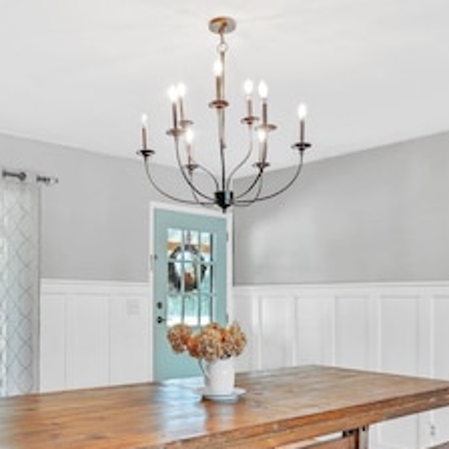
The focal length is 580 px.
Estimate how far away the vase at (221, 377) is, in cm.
247.7
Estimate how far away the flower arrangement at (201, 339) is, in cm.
239.7
